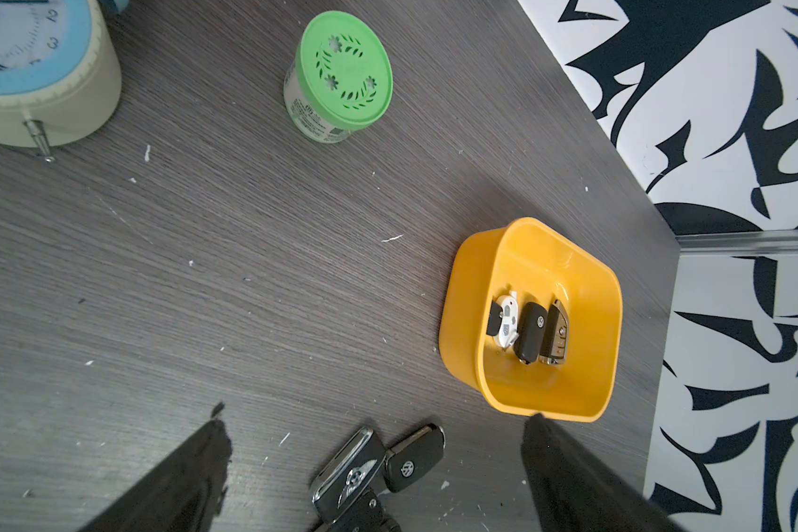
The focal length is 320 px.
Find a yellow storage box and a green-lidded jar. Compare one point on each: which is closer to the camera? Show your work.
Yellow storage box: at (461, 300), depth ≈ 28.9 cm
Green-lidded jar: at (338, 81), depth ≈ 20.6 cm
Depths: 20.6 < 28.9
Closer: green-lidded jar
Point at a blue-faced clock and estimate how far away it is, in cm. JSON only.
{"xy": [7, 61], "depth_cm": 12.6}
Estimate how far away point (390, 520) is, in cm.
27.3
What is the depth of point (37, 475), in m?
0.17
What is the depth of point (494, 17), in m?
0.37
